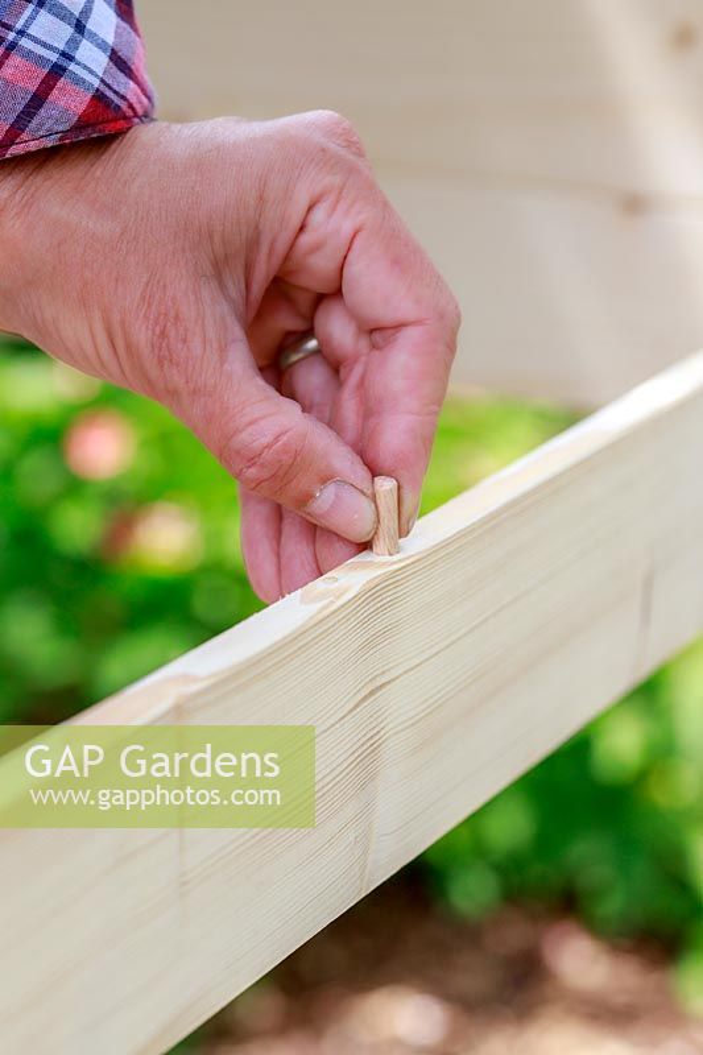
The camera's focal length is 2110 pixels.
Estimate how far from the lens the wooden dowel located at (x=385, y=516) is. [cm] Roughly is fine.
56 cm
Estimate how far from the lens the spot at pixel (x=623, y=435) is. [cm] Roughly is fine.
63 cm
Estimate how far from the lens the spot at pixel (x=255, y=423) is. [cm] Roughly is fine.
56 cm
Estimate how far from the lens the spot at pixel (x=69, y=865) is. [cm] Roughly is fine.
46 cm
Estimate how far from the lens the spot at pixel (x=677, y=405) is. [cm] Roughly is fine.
67 cm
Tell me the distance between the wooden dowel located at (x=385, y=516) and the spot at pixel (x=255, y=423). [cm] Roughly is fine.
4 cm
